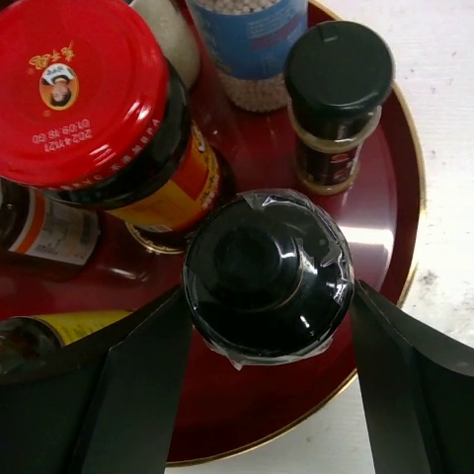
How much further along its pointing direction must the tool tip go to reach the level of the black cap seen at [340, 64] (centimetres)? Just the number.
5.8
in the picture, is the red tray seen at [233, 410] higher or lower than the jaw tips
lower
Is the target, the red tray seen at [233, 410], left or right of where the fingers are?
left
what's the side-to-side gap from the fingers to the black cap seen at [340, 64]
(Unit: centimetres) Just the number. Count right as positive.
2.6
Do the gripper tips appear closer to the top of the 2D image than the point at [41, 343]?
yes
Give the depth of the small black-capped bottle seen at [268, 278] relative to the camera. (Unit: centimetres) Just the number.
11.3
